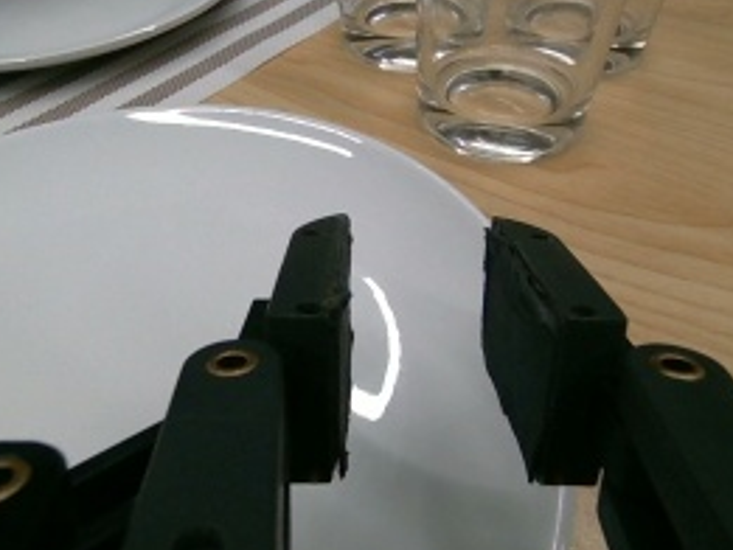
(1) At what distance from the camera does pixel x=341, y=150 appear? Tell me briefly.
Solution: 18.7 cm from the camera.
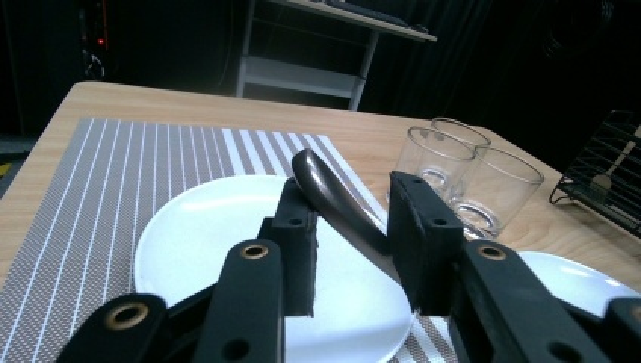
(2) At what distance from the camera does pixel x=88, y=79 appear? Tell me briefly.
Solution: 137.5 cm from the camera.
